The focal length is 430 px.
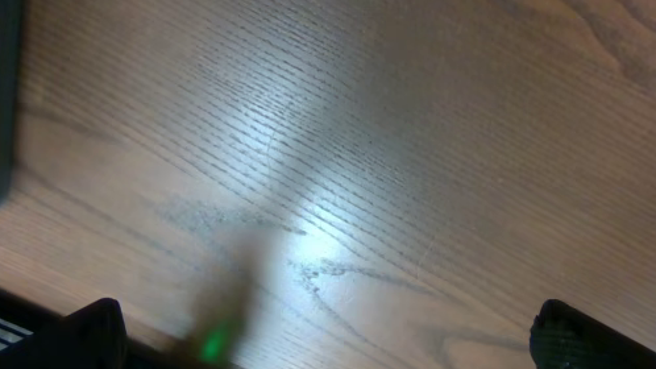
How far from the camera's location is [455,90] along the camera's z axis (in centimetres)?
24.2

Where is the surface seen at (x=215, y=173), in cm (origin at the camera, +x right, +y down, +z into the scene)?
(-7.7, -0.8, 29.1)

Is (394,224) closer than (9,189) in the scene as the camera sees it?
Yes

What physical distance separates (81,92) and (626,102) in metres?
0.328

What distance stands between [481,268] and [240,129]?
0.189 metres

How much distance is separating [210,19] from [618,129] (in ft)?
0.790

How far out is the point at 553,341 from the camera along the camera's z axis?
0.089m

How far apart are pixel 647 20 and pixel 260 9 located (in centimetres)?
20.1

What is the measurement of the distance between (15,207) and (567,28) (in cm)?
39.9

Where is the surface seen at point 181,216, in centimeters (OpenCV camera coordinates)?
(-10.8, 2.4, 31.3)

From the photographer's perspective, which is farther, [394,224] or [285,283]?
[285,283]

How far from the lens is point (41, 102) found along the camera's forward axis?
0.282m

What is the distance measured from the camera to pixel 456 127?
252 mm

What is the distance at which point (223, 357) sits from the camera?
0.384m

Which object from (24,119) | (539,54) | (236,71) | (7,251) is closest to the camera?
(539,54)

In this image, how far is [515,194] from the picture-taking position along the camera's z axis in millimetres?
268

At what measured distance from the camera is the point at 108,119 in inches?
11.10

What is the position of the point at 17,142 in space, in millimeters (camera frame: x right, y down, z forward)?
(-222, -30, 301)

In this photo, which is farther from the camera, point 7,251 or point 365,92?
point 7,251

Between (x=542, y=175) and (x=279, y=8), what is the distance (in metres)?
0.184

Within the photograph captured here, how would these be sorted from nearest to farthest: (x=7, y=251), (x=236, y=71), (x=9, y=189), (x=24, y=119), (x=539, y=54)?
(x=539, y=54)
(x=236, y=71)
(x=24, y=119)
(x=9, y=189)
(x=7, y=251)

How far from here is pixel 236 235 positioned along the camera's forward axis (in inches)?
12.38

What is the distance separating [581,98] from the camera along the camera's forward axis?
0.770 ft
